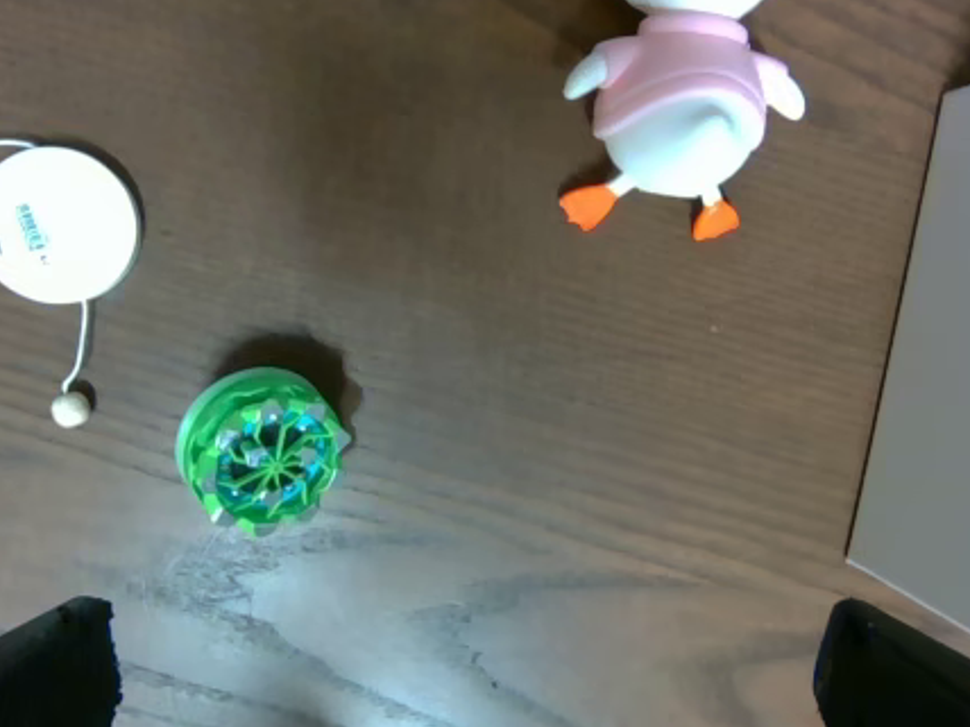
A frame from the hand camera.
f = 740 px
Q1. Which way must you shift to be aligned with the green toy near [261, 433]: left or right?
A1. I'd say left.

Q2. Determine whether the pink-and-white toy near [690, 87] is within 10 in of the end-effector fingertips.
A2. Yes

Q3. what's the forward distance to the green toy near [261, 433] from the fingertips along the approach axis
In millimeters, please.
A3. The green toy near [261, 433] is 127 mm ahead.

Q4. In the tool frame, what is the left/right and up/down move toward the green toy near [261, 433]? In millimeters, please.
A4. Go 61 mm to the left and 44 mm down.

